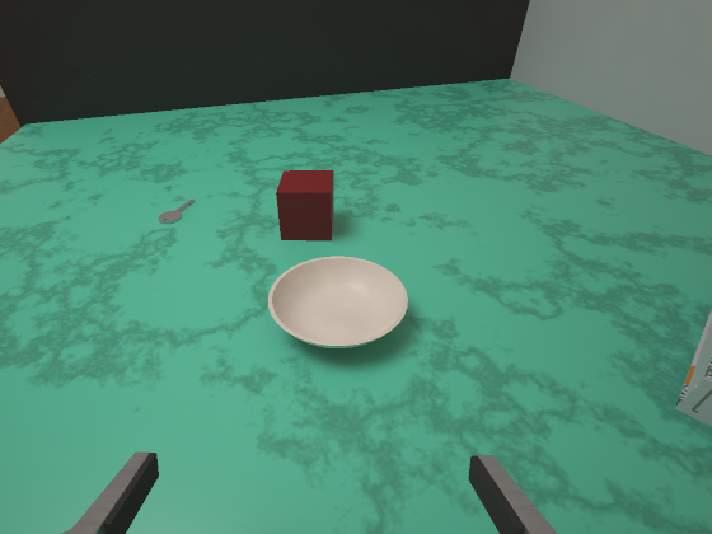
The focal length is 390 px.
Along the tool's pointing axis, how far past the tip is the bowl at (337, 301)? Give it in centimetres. 18.3 centimetres along the approach axis.
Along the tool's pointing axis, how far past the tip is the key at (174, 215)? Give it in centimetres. 32.3 centimetres along the approach axis.
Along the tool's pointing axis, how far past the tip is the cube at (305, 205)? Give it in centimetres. 25.5 centimetres along the approach axis.
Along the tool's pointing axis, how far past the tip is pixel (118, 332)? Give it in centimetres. 16.6 centimetres along the approach axis.
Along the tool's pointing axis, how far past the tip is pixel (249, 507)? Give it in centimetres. 5.0 centimetres along the approach axis.
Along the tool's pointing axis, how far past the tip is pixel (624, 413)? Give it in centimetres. 9.2 centimetres along the approach axis.
